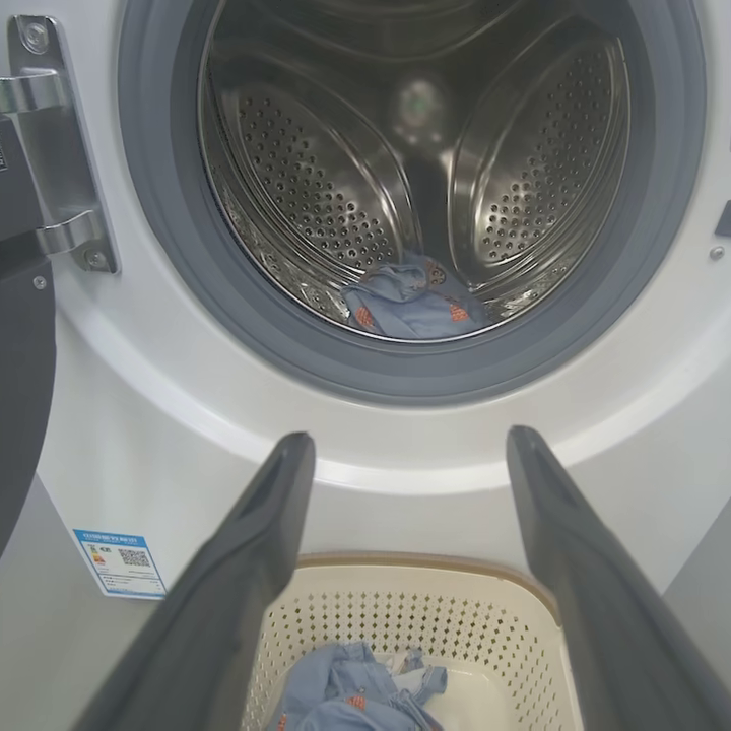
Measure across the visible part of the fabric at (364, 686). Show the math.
True size ≈ 14.8 cm
Endpoints: (285, 686), (445, 686)
Apparent size = 445 - 285 = 160 px
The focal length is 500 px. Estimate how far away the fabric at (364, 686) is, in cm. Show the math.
Depth = focal length × true size / apparent size = 500 × 14.8 / 160 = 46.2 cm
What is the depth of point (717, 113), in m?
0.271
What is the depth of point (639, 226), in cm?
30.5
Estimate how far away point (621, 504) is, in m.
0.417
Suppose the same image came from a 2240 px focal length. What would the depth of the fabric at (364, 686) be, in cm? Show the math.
Depth = focal length × true size / apparent size = 2240 × 14.8 / 160 = 207.2 cm
